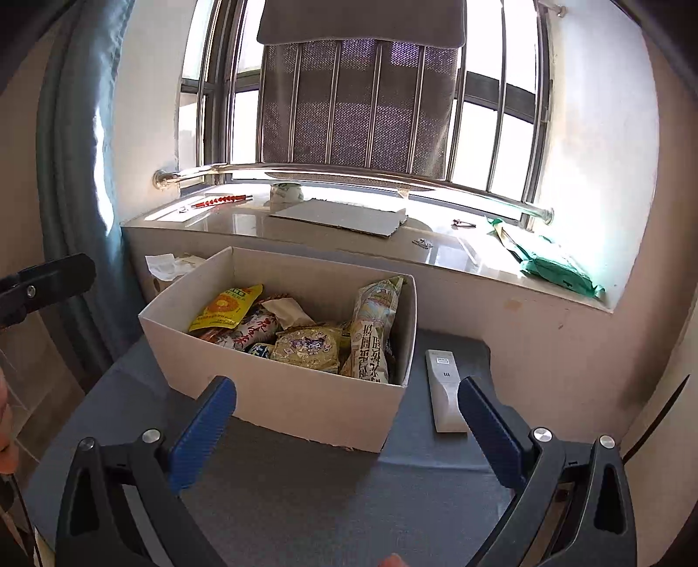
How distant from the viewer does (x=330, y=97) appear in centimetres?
64.9

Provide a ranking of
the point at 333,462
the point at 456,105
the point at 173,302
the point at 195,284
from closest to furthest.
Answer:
1. the point at 333,462
2. the point at 173,302
3. the point at 195,284
4. the point at 456,105

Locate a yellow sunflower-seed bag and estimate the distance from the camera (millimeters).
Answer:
(227, 308), 352 millimeters

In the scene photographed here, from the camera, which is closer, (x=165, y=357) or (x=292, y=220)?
(x=165, y=357)

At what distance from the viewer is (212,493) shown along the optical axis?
19.4cm

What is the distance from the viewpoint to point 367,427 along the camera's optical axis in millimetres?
230

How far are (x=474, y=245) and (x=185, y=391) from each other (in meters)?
0.593

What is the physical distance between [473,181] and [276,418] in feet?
2.632

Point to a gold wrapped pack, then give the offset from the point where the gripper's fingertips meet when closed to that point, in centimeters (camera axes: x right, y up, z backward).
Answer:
(308, 347), offset (-4.2, -1.5, -17.1)

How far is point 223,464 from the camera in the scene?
0.742ft

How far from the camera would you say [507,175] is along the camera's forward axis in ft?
2.187

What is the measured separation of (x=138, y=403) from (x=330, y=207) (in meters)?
0.581

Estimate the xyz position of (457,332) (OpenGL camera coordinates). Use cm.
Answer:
(20.5, -5.5, -45.2)

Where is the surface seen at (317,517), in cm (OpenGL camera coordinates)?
(-2.5, -20.5, -19.3)

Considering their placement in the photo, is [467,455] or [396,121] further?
[396,121]

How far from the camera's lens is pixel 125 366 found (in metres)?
0.305

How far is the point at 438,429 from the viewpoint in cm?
28.1

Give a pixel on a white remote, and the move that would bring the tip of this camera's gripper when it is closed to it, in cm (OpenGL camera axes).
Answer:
(445, 388), offset (13.0, -7.6, -18.7)

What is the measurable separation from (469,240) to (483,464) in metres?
0.465

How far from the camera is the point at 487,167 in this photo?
2.146 feet
